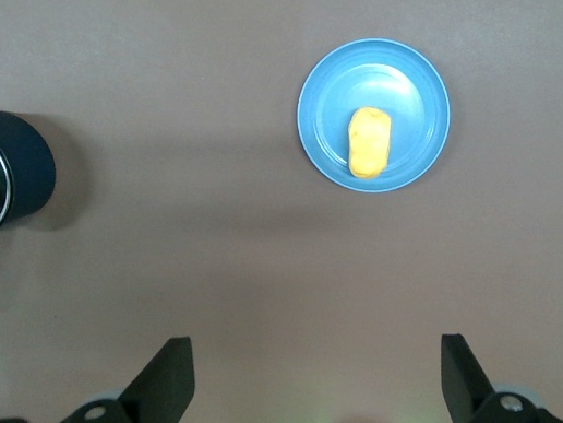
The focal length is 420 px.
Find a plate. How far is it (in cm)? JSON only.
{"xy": [384, 74], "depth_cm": 55.1}
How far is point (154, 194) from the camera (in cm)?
61.8
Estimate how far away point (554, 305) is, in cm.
61.6
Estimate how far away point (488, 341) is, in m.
0.637
